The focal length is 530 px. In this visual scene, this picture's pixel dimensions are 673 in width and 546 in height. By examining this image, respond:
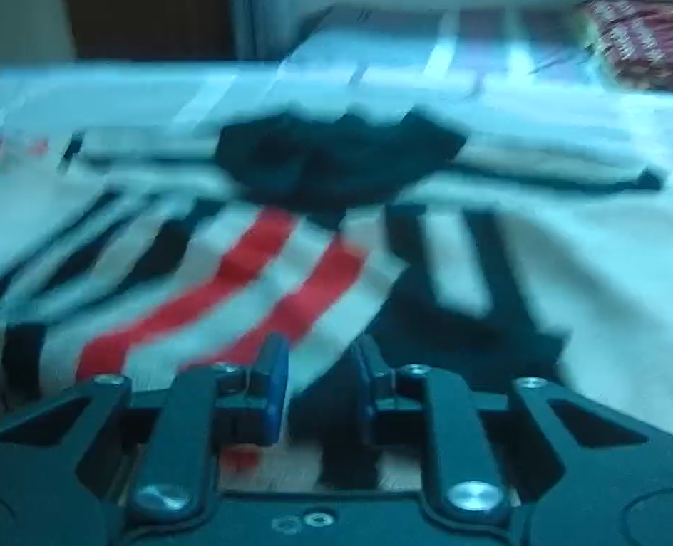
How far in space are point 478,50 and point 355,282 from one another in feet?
3.975

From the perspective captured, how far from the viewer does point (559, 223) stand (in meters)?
0.226

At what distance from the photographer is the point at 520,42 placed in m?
1.281

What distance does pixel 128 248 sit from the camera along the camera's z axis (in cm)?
22.8

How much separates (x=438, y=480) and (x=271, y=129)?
29.1 centimetres

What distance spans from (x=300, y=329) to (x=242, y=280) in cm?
3.6

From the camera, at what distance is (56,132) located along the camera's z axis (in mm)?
375

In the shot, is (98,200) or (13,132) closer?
(98,200)

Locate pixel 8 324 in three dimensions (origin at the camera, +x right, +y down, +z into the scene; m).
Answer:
(-0.133, 0.024, 0.186)

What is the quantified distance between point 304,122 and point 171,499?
12.00 inches

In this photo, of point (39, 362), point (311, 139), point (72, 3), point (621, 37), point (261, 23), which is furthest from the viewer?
point (72, 3)

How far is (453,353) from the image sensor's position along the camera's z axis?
0.592 ft

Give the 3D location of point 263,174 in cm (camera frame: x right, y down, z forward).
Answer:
(-4.0, -5.4, 28.5)

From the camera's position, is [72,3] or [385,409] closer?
[385,409]

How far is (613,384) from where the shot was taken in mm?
164

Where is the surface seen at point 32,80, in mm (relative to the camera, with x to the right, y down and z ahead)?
(-330, -201, 476)

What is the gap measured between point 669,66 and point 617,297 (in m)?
1.037

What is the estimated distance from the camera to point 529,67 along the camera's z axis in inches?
44.55

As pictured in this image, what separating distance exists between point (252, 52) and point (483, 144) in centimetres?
156.6

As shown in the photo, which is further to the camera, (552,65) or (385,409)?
(552,65)

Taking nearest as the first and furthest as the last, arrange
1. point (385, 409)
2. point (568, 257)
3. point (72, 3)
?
point (385, 409), point (568, 257), point (72, 3)

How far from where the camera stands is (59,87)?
0.449 m

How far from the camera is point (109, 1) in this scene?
183.4 cm
